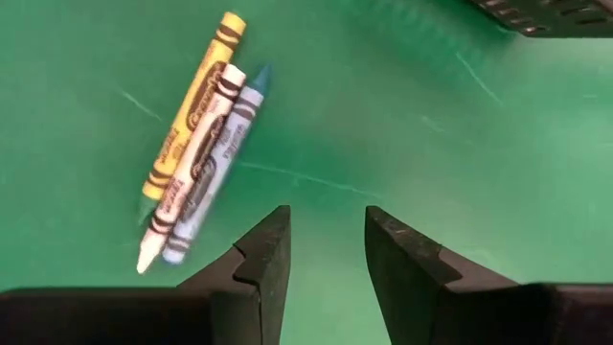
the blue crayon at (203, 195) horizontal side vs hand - left
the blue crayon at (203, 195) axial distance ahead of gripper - 2 cm
